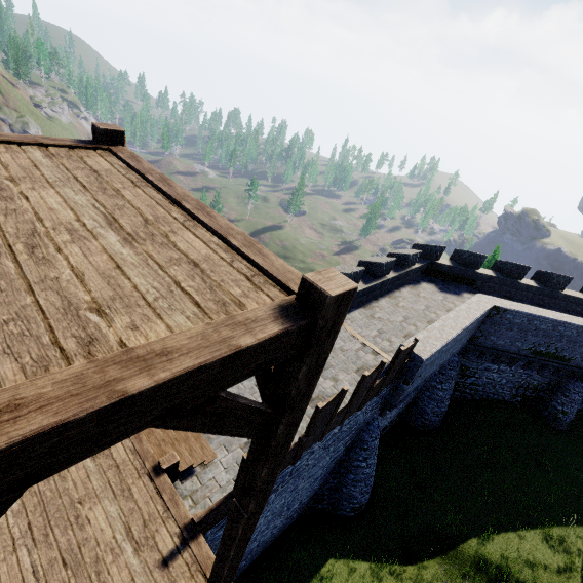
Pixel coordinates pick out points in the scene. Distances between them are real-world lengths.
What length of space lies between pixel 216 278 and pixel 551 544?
20.3 metres

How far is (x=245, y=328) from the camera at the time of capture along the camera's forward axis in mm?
1876

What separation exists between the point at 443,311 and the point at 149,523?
15864 millimetres

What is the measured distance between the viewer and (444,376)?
742 inches

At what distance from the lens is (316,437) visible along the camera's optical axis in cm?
870

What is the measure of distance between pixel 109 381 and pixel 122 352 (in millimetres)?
175

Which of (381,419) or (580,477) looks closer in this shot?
(381,419)

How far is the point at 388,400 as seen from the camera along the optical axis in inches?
509

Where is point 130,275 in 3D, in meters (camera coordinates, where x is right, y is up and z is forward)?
(-1.04, 0.10, 2.12)

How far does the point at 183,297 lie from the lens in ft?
6.78

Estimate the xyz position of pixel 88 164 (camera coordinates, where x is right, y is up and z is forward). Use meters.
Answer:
(-2.25, 1.40, 3.67)

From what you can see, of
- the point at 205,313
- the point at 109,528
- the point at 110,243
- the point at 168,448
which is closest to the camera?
the point at 205,313

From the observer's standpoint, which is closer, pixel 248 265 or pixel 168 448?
pixel 248 265

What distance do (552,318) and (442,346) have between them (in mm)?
9261

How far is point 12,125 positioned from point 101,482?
333ft

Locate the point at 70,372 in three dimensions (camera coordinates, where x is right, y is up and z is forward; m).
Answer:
(-0.93, -0.34, 1.36)

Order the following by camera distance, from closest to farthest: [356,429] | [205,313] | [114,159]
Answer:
[205,313] → [114,159] → [356,429]

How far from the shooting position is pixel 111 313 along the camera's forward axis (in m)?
1.78

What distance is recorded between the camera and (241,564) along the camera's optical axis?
11.5 meters

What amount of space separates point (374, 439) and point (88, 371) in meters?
14.0

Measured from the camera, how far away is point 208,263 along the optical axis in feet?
8.18

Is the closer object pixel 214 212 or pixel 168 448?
pixel 214 212

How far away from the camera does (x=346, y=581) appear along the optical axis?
1259cm
